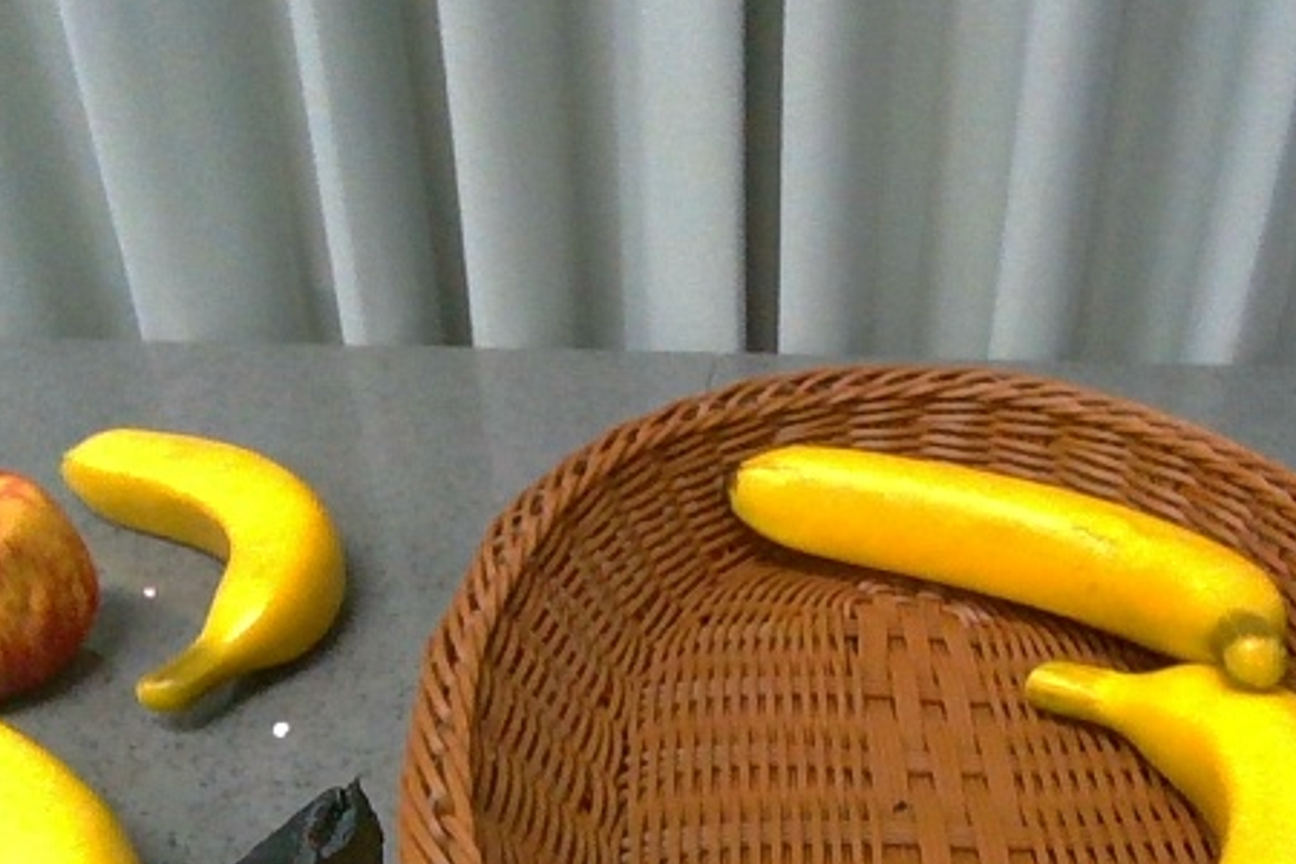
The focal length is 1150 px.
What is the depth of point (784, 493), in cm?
39.1
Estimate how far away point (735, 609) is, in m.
0.39
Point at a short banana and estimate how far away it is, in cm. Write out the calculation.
Position in the image: (1110, 565)
Edge pixels: (744, 461), (1284, 626)
Span in pixels = √((1284 - 744)² + (626 - 461)²) = 565 px
Actual span ≈ 17.8 cm
Depth = focal length · actual span / span in pixels = 1150 · 17.8 / 565 = 36.2 cm
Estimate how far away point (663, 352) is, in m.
0.65
